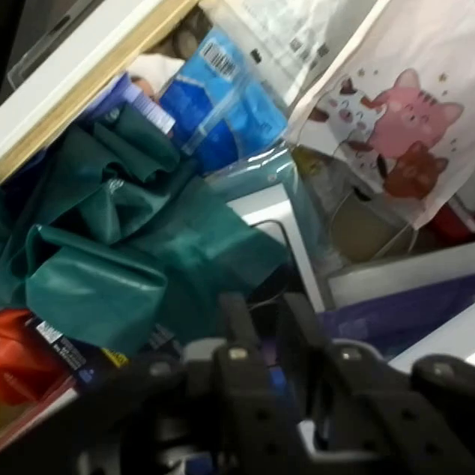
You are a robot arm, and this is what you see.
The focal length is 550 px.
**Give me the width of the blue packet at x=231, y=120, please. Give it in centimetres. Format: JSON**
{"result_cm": 8.1}

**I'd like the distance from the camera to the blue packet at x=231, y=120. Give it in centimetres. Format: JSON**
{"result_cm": 45.6}

